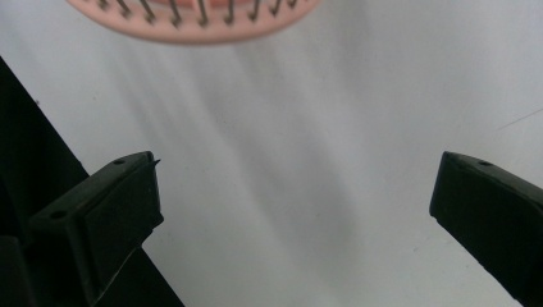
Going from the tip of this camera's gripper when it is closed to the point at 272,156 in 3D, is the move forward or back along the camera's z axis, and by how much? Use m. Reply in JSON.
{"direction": "forward", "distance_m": 0.039}

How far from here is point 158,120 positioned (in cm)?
14.7

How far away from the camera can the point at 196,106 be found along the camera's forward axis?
0.145m

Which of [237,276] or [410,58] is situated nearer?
[410,58]

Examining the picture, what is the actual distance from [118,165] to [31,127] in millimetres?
112

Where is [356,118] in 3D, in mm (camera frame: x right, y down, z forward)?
(45, -19, 145)

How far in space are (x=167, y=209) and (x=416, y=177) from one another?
142 millimetres

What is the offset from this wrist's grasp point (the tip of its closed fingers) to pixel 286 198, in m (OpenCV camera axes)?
(0.000, 0.017, 0.045)

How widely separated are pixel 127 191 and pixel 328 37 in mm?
112

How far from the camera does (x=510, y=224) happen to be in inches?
2.54

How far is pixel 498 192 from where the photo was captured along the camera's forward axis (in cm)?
6.6

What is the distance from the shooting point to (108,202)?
0.064 m

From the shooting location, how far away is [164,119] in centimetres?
14.7

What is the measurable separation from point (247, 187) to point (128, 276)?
0.098 meters

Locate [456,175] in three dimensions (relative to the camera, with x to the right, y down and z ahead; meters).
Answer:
(0.053, 0.006, 0.078)

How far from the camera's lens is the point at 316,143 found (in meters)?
0.149

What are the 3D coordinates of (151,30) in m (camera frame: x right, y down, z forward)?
(-0.057, -0.060, 0.133)

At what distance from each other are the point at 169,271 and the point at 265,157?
96mm

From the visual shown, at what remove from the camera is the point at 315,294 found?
0.174 metres

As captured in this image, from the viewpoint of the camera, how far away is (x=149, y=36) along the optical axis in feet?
0.440

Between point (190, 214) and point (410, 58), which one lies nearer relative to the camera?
point (410, 58)

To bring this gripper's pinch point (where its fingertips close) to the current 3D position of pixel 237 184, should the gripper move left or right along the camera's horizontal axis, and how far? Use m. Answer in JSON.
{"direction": "left", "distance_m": 0.027}

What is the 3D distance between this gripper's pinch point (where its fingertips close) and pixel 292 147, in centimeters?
3.9

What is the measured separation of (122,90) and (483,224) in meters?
0.158
